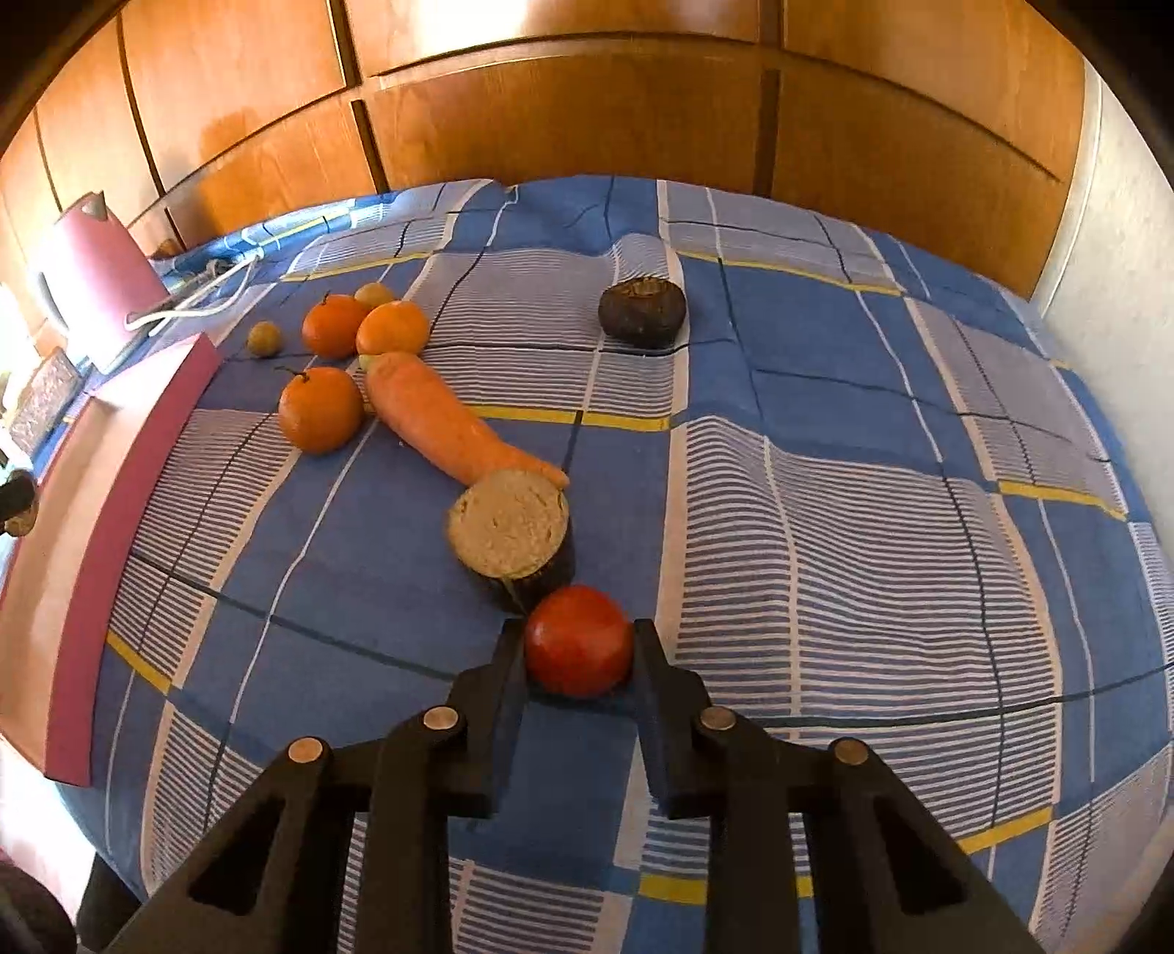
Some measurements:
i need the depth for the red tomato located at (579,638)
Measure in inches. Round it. 4 in.
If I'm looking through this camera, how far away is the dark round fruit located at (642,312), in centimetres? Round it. 19 cm.
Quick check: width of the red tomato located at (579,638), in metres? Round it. 0.03 m.
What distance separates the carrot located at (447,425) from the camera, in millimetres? 157 mm.
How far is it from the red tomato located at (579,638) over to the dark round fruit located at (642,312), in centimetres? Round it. 15 cm.
